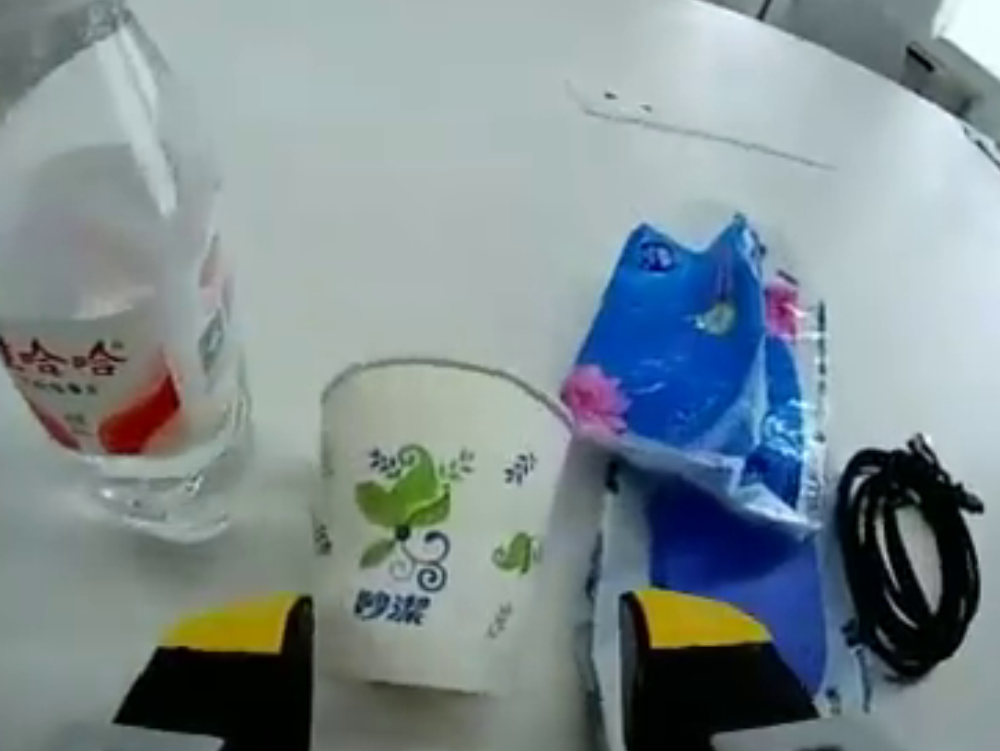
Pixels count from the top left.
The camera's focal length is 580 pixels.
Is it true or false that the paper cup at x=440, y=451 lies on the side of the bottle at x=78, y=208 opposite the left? true
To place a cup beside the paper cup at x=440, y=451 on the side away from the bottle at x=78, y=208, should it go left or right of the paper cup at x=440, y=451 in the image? right
